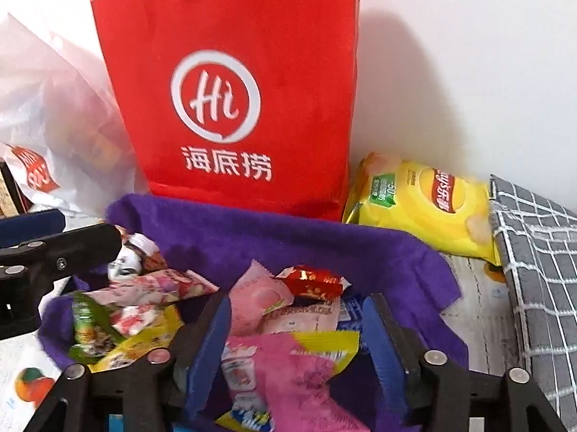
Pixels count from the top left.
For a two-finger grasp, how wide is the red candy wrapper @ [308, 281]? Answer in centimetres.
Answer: About 2 centimeters, judging by the image.
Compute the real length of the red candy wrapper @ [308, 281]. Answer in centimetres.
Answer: It's about 5 centimeters long.
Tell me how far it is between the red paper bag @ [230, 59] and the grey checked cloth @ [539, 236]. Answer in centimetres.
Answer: Best guess: 39 centimeters.
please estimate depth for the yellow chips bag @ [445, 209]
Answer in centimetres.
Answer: It's about 29 centimeters away.
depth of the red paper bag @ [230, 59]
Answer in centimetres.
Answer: About 19 centimeters.
